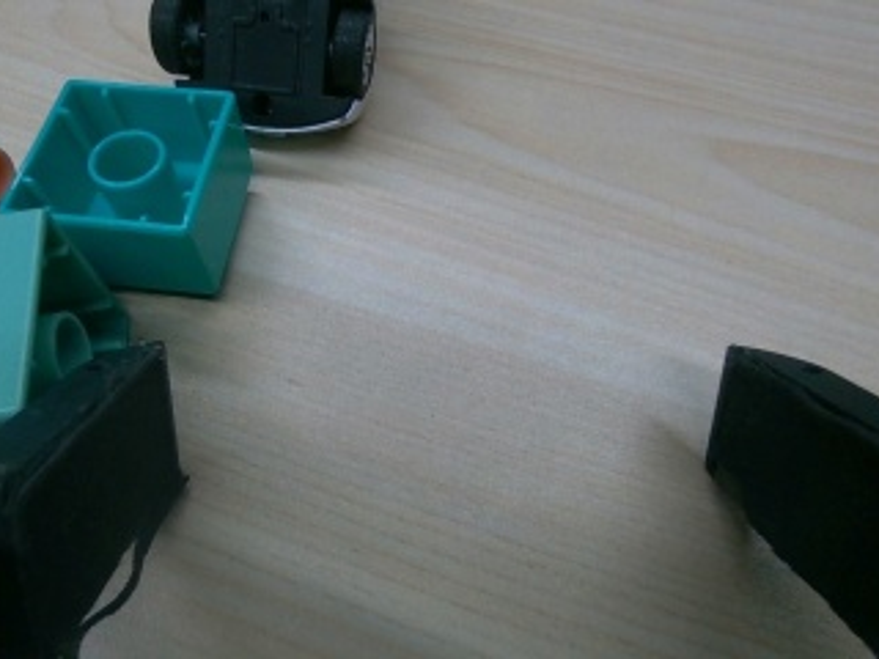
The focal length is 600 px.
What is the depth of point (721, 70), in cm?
14.4
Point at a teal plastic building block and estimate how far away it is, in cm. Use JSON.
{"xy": [135, 168], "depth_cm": 10.8}
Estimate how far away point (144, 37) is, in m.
0.15
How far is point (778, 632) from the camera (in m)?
0.09
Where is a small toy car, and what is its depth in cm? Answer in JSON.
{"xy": [281, 50], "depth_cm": 11.6}
